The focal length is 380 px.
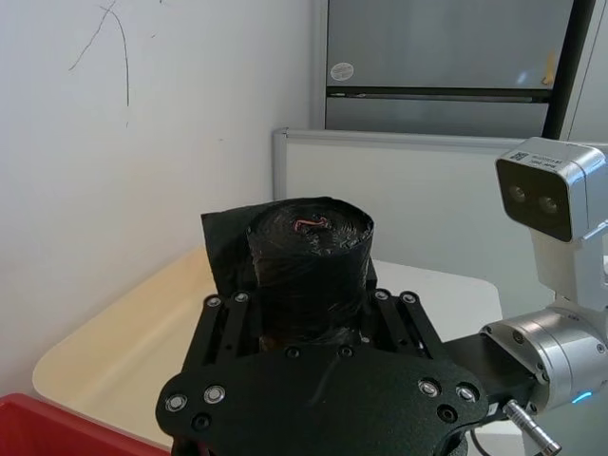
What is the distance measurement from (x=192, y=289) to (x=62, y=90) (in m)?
0.327

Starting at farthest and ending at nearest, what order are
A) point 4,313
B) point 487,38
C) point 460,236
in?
point 487,38 → point 460,236 → point 4,313

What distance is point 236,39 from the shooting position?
0.690 m

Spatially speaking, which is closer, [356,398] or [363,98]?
[356,398]

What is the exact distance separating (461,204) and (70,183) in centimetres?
74.9

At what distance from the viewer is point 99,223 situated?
0.463 meters

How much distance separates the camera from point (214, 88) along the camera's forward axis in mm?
649

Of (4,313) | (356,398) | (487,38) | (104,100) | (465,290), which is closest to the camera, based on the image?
(356,398)

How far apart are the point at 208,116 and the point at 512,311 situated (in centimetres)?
80.2

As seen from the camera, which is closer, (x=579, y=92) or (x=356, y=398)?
(x=356, y=398)

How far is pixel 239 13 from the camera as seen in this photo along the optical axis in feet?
2.258

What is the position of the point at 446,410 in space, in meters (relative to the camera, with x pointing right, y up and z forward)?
(0.037, -0.049, 0.097)

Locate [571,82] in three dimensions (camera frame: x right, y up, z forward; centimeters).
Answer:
(72.6, 38.3, 101.2)

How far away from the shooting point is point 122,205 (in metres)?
0.494

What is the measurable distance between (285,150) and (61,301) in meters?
0.613

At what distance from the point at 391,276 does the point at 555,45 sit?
840 mm

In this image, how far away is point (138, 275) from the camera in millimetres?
544

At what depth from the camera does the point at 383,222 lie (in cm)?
91.1

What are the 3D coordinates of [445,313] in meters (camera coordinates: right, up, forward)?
(0.242, -0.158, 0.647)

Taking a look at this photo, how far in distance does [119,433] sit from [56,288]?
20.1cm

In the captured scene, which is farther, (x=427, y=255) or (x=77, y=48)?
(x=427, y=255)

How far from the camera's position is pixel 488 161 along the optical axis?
2.628ft

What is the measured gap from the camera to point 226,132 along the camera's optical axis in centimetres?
71.5
